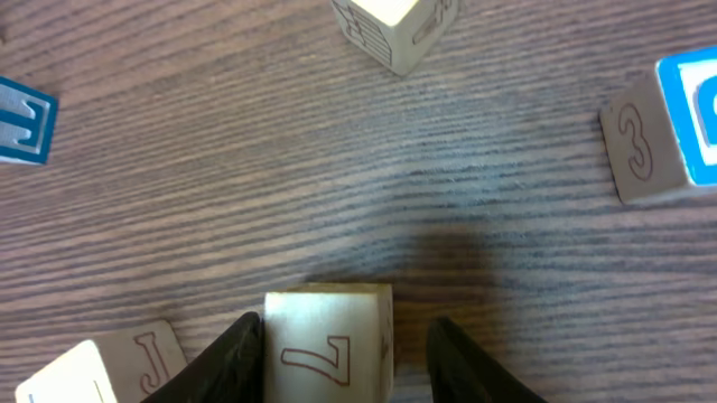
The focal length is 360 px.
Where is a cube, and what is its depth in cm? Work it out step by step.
Location: (658, 119)
Opposite edges: (658, 62), (658, 200)
Apparent size = 200 − 62 = 138 px
Physical size ≈ 3.3 cm
Distance from the camera = focal length × physical size ÷ apparent size = 360 × 3.3 ÷ 138 = 8.6 cm
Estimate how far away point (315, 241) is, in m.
0.124
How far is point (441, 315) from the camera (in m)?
0.113
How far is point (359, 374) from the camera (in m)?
0.081
